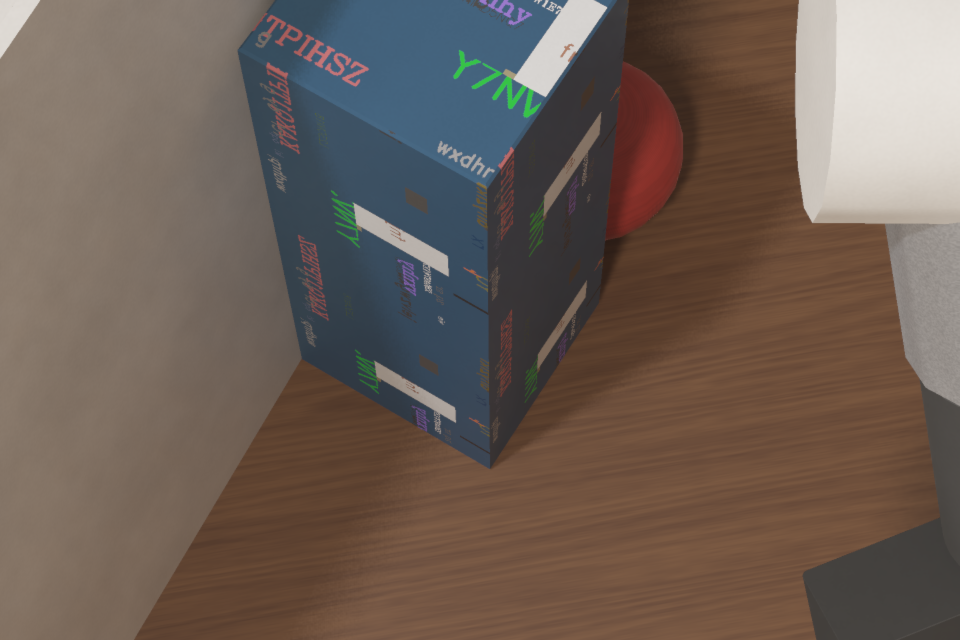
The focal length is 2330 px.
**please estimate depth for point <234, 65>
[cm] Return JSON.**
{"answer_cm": 56.9}

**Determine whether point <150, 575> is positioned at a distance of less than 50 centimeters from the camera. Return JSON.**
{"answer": false}

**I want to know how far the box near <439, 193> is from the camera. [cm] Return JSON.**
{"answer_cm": 56.8}

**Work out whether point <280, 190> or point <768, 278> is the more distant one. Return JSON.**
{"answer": "point <768, 278>"}

